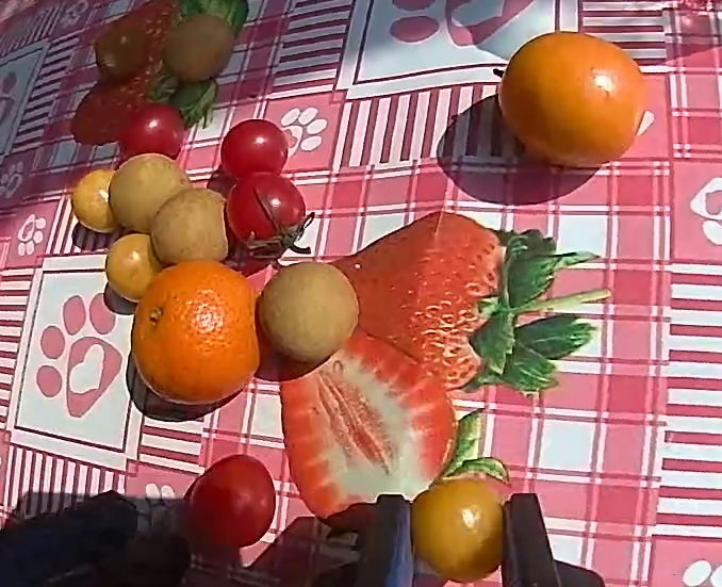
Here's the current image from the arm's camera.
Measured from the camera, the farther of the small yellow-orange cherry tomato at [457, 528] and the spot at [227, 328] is the spot at [227, 328].
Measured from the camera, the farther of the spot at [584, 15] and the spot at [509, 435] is the spot at [584, 15].
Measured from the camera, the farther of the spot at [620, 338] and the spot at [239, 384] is the spot at [239, 384].
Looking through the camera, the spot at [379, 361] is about 16.9 centimetres away.
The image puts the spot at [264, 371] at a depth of 18.5 centimetres.
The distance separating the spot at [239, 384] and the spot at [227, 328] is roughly 1.7 centimetres.
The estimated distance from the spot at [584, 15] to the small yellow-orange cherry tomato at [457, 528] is 15.2 centimetres.
